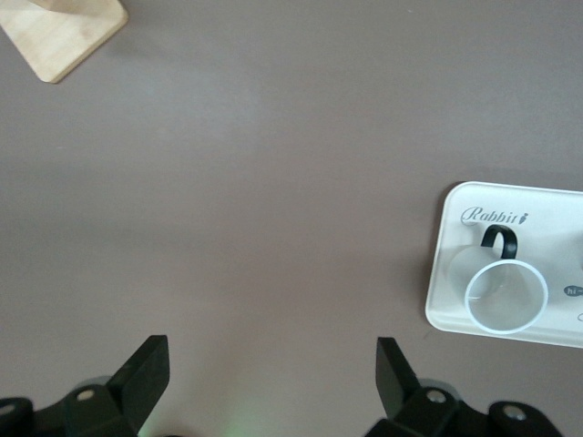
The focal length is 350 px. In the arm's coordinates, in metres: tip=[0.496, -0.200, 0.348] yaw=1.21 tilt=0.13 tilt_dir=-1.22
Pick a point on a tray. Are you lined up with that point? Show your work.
Tray: at (446, 273)
Going straight down, the gripper lands at: (311, 221)
Offset right in the image ~ 0.194 m
Offset up in the image ~ -0.077 m
Image right, in the arm's axes = (cos(yaw), sin(yaw)) = (cos(1.21), sin(1.21)) = (0.353, 0.936)
Image up, in the arm's axes = (-sin(yaw), cos(yaw)) = (-0.936, 0.353)
Move = offset right * image right + offset up * image up = 0.194 * (0.353, 0.936) + (-0.077) * (-0.936, 0.353) = (0.141, 0.154) m
Goal = tip + move = (0.496, -0.200) + (0.141, 0.154) = (0.637, -0.046) m
Distance to move = sqrt(0.141**2 + 0.154**2) = 0.209 m
Lined up (within 0.02 m)? 0.209 >= 0.02, so no
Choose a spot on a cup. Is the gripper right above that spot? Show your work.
Cup: at (506, 293)
Going straight down, the gripper lands at: (311, 221)
Offset right in the image ~ 0.270 m
Offset up in the image ~ -0.099 m
Image right, in the arm's axes = (cos(yaw), sin(yaw)) = (cos(1.21), sin(1.21)) = (0.353, 0.936)
Image up, in the arm's axes = (-sin(yaw), cos(yaw)) = (-0.936, 0.353)
Move = offset right * image right + offset up * image up = 0.270 * (0.353, 0.936) + (-0.099) * (-0.936, 0.353) = (0.188, 0.218) m
Goal = tip + move = (0.496, -0.200) + (0.188, 0.218) = (0.684, 0.018) m
Distance to move = sqrt(0.188**2 + 0.218**2) = 0.288 m
Lined up (within 0.02 m)? 0.288 >= 0.02, so no
